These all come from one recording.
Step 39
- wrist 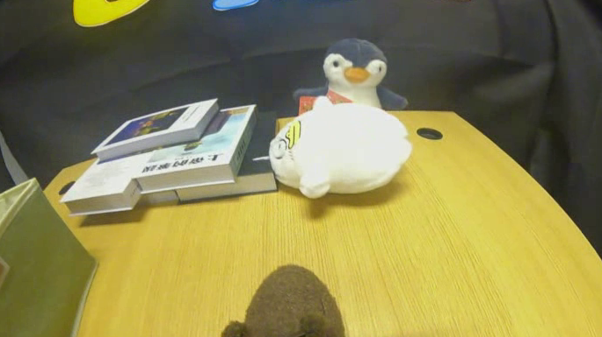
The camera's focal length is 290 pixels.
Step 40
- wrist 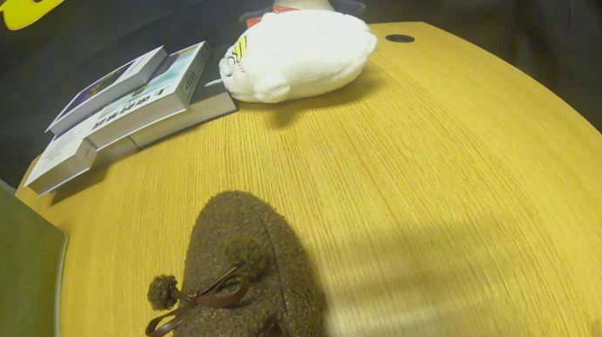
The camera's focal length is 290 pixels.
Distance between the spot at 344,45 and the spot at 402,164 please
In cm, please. 16.2 centimeters
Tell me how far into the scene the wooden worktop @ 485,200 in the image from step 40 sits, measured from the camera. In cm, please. 21.2 centimeters
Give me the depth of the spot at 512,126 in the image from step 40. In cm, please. 26.8 centimeters
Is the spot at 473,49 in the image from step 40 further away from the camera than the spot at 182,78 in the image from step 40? yes
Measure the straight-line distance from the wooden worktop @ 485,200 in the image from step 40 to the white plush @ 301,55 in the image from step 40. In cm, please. 24.3 centimeters
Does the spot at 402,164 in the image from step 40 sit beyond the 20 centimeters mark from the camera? yes
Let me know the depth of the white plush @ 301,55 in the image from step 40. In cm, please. 29.3 centimeters
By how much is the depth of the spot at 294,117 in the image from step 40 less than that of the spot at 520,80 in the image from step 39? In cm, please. 22.4 centimeters
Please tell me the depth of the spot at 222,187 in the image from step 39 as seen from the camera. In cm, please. 40.3 centimeters
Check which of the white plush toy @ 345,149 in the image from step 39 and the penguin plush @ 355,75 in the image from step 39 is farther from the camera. the penguin plush
